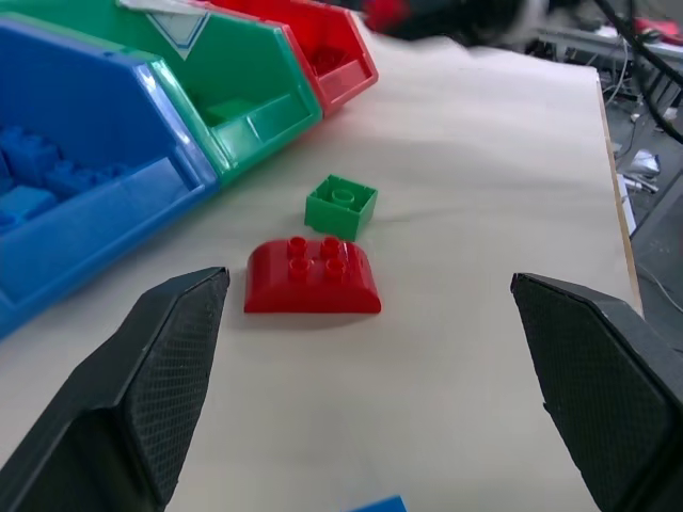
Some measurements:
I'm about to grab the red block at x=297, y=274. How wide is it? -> 0.035 m
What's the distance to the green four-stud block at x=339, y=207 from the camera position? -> 0.231 m
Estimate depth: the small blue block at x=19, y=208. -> 0.171 m
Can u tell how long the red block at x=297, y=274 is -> 0.057 m
